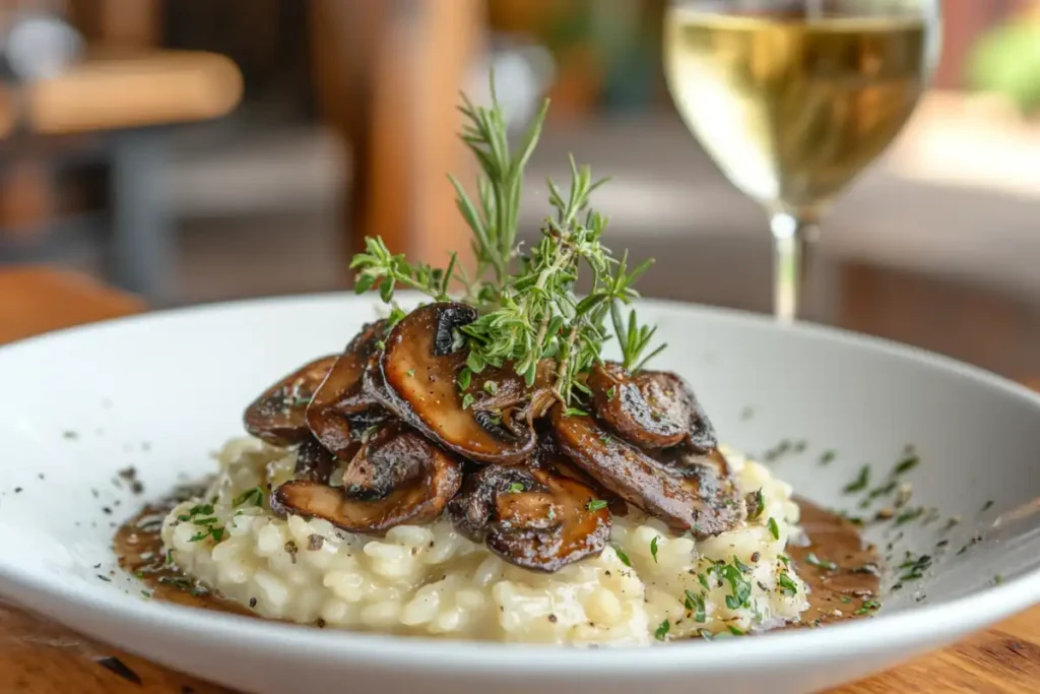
(1) Is the width of the white wine above 3.2 centimetres? Write 1 for yes and 0 for no.
Solution: 1
(2) What would the creamy risotto located at (474, 578) measure tip to tip?
Solution: 13.3 centimetres
(3) The wine glass stem: how wide?
Solution: 1.0 centimetres
(4) Is the browned mushroom cap located at (653, 478) or is the white wine the farther one from the camera?
Solution: the white wine
